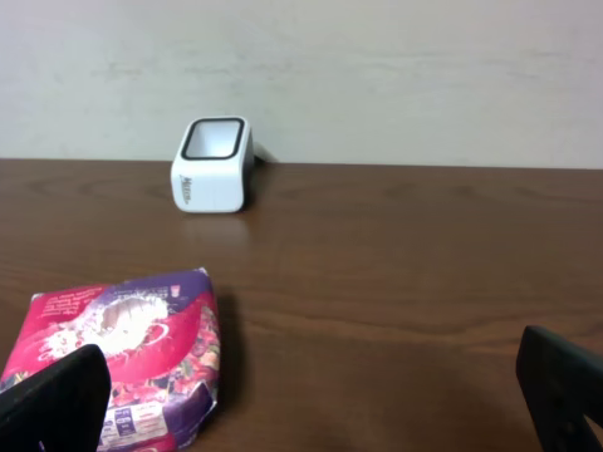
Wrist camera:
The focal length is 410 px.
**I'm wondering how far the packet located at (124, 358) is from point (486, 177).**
That's roughly 0.486 meters.

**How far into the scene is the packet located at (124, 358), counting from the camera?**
It's 0.239 meters away.

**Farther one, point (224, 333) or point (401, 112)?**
Farther: point (401, 112)

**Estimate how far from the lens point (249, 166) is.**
Somewhere near 0.522 meters.

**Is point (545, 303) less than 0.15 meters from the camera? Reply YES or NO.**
NO

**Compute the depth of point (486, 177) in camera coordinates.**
The camera is 0.543 meters from point (486, 177).

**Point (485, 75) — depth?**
Close to 0.507 meters.

